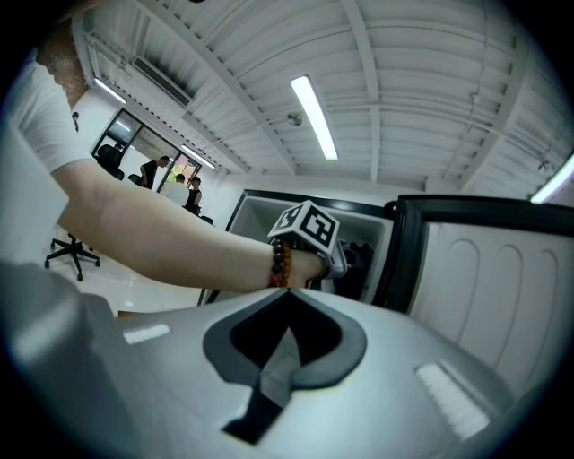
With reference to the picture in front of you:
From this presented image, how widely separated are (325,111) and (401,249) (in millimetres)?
1682

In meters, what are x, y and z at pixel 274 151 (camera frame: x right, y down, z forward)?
(-0.284, -1.590, 2.773)

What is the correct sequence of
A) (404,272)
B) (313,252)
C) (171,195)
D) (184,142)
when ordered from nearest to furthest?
1. (404,272)
2. (313,252)
3. (171,195)
4. (184,142)

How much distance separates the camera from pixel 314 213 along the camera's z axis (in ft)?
0.642

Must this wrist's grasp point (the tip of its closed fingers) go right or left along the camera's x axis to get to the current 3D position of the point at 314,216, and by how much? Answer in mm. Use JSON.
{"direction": "right", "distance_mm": 45}

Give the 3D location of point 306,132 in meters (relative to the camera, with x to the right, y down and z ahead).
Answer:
(0.305, -1.501, 1.980)

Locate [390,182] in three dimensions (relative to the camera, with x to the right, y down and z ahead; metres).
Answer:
(1.870, -0.740, 2.063)

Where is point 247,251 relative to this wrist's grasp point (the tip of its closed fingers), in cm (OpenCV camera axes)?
(-3.9, -2.0, 4.6)

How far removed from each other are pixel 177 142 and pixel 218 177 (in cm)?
183.2

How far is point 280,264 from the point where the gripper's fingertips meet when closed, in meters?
0.058

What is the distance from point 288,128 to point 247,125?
890 mm

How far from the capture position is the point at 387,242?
184mm

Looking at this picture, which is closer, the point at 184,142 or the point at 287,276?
the point at 287,276

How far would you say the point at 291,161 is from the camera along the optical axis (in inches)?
112.54

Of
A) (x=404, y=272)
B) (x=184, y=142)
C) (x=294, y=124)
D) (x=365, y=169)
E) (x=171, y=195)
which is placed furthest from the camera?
(x=184, y=142)

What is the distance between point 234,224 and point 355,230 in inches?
12.49

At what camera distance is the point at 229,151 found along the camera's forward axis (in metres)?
3.343

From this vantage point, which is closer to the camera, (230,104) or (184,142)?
(230,104)

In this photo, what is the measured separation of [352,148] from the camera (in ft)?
6.139

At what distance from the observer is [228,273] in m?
0.138

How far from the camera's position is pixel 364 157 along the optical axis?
6.304 feet

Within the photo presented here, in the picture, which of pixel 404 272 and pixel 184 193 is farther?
pixel 184 193

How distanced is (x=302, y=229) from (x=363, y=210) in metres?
0.126

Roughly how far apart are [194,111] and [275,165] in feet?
7.742

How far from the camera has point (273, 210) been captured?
38.5 cm

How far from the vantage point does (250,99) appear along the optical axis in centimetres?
164.5
